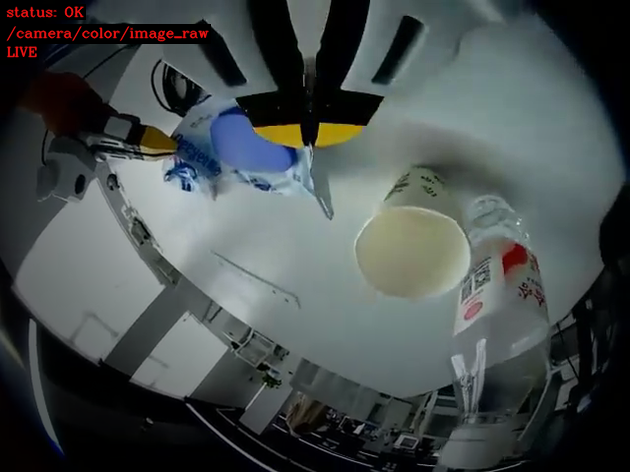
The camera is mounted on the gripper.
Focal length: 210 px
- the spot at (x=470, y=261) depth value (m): 0.08
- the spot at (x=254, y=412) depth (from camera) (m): 3.80
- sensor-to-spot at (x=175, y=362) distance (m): 2.64
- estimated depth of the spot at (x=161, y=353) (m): 2.37
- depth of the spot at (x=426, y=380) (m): 0.38
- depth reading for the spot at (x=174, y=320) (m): 2.54
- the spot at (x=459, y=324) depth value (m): 0.08
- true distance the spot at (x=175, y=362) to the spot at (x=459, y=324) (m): 4.16
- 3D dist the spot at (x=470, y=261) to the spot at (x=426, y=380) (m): 0.53
